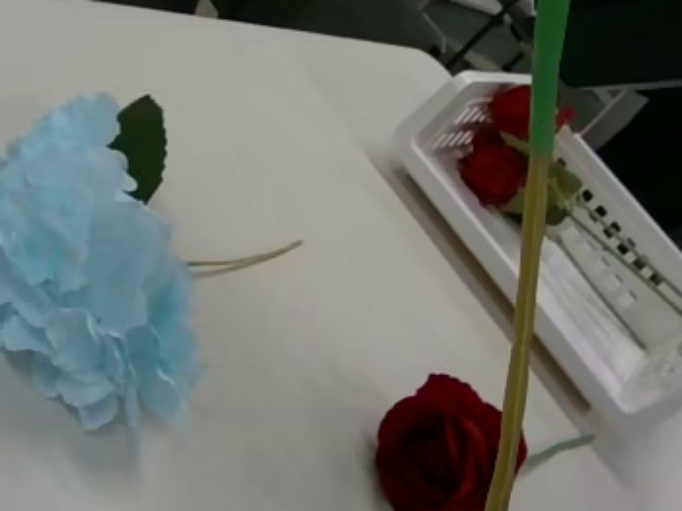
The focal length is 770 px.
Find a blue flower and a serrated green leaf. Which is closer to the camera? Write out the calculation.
Blue flower: at (57, 248), depth ≈ 34.0 cm
Serrated green leaf: at (141, 135), depth ≈ 40.9 cm
Compare the depths: 34.0 < 40.9
Closer to the camera: blue flower
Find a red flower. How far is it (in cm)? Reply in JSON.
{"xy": [437, 457], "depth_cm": 45.6}
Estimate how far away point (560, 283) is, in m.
0.86
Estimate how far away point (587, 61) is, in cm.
17.9
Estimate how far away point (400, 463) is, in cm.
46.0
